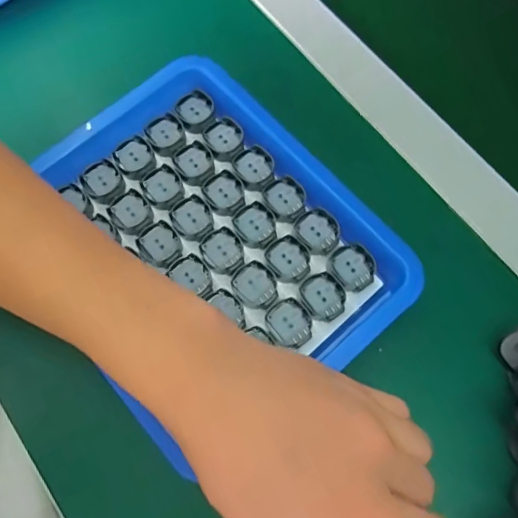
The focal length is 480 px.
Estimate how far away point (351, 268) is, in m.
0.283
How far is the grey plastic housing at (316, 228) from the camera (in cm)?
29.2
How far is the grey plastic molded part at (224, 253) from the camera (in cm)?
29.3
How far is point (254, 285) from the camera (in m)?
0.282
